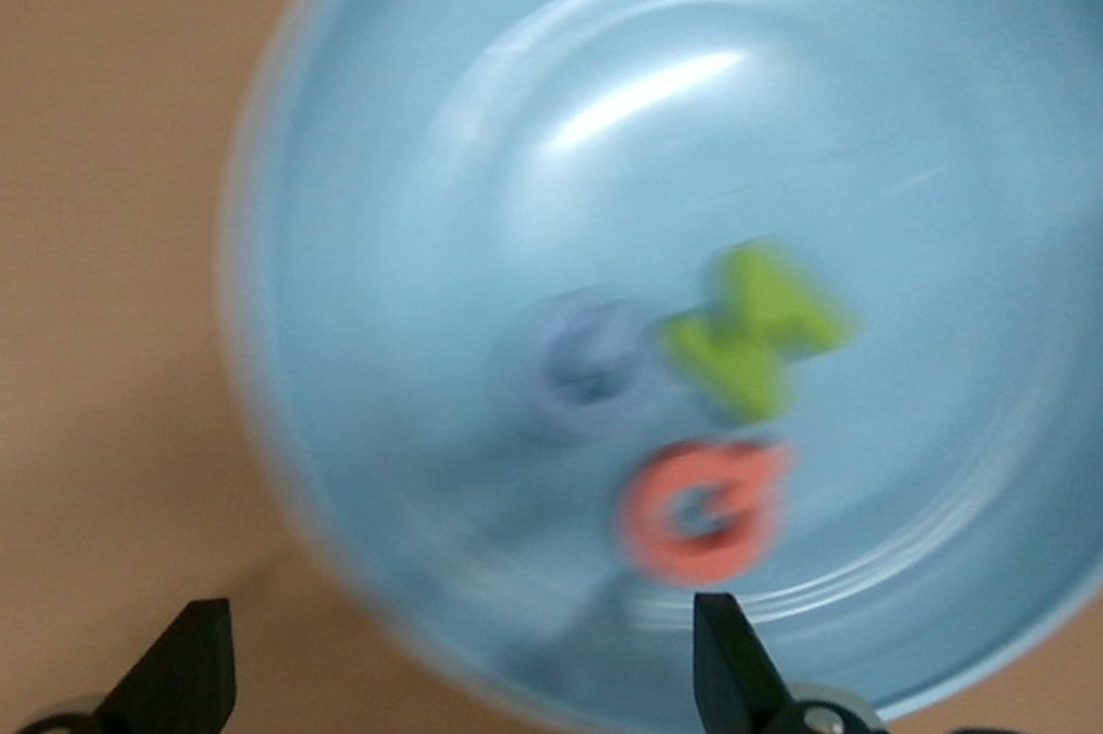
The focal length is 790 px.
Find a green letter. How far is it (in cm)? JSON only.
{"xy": [753, 330], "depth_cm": 16.7}
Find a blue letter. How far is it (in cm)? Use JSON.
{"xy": [585, 364], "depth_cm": 17.3}
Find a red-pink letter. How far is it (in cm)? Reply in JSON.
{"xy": [703, 508], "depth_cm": 17.4}
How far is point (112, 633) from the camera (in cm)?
18.4
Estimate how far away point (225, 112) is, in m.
0.17
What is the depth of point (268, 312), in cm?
15.6
